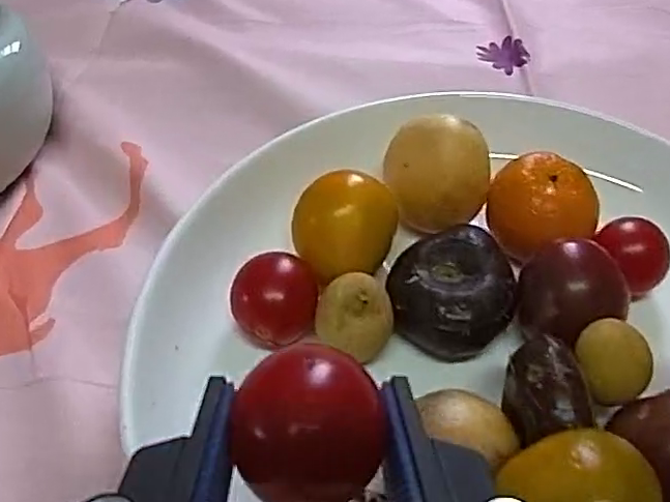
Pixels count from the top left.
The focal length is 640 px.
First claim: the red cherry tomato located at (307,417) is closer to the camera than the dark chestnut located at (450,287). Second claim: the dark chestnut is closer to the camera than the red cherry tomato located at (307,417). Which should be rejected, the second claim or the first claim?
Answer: the second claim
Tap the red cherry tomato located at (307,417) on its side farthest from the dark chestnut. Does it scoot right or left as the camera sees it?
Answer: right
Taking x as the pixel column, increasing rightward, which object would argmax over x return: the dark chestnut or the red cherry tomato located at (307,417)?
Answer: the dark chestnut
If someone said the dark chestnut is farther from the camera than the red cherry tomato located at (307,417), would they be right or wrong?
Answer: right
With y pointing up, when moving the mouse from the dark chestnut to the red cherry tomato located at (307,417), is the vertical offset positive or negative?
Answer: negative
